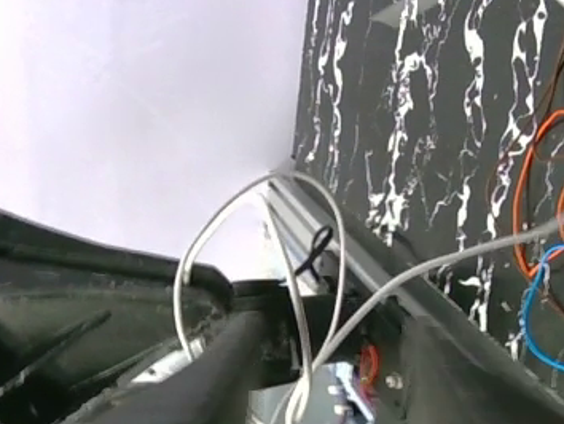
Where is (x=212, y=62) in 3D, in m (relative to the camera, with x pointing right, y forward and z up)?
(-0.079, 0.751, 0.174)

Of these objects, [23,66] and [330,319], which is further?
[23,66]

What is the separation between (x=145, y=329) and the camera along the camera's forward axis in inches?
7.73

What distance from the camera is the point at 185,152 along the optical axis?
784mm

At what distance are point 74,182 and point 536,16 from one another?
0.568 metres

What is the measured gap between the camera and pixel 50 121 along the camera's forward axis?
2.377ft

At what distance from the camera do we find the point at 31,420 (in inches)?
8.04

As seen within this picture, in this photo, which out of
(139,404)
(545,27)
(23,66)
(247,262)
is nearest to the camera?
(139,404)

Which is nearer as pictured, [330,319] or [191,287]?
[191,287]

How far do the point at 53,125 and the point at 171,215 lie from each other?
0.574 feet

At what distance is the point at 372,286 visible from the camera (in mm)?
551

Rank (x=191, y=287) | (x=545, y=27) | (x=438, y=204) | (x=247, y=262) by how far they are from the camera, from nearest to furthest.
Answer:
(x=191, y=287) < (x=545, y=27) < (x=438, y=204) < (x=247, y=262)

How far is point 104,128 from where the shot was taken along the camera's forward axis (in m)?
0.744

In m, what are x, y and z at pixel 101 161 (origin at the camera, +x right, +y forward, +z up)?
(-0.210, 0.758, 0.058)

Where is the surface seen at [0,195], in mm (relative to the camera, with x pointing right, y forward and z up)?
(-317, 739, 18)

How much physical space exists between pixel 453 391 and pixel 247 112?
712mm

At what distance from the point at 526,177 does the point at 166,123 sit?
49.8 centimetres

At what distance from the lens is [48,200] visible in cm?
75.8

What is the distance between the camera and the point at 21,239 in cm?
19.9

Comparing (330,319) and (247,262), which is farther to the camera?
(247,262)

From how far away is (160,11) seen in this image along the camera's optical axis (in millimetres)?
713

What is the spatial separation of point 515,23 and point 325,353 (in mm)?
302
